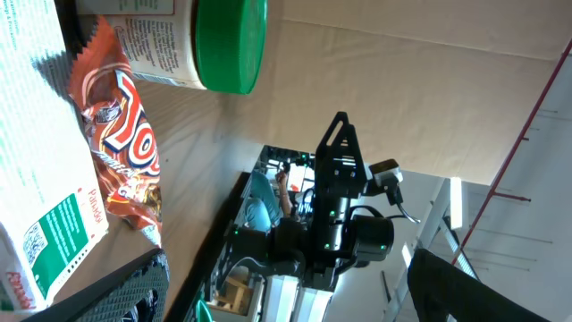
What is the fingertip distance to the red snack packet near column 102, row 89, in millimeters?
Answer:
approximately 108 mm
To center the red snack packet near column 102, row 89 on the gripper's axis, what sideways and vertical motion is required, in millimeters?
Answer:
left 81 mm / up 45 mm
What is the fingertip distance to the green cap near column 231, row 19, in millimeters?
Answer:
approximately 109 mm
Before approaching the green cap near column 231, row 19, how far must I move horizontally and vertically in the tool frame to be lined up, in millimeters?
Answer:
left 26 mm / up 72 mm
